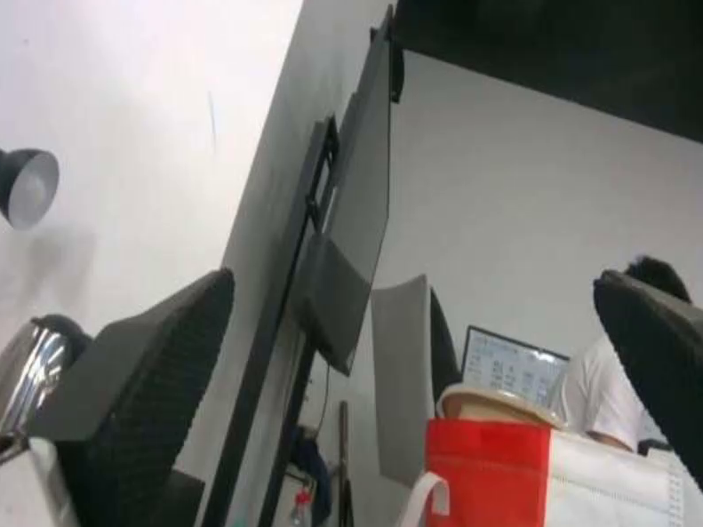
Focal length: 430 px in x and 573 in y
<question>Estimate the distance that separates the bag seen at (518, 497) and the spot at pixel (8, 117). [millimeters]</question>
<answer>1312 millimeters.</answer>
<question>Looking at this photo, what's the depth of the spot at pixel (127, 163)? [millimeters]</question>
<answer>1052 millimeters.</answer>
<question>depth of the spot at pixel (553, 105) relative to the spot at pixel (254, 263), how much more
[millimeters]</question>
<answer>2169 millimeters.</answer>
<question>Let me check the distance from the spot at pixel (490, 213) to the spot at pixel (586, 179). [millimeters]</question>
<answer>762 millimeters.</answer>
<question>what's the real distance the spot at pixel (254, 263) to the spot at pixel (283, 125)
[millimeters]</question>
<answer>282 millimeters.</answer>
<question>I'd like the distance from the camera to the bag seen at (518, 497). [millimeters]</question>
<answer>328 millimeters.</answer>
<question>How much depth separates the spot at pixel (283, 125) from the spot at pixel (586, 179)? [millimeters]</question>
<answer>1984 millimeters.</answer>
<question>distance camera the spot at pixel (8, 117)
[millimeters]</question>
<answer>1114 millimeters.</answer>
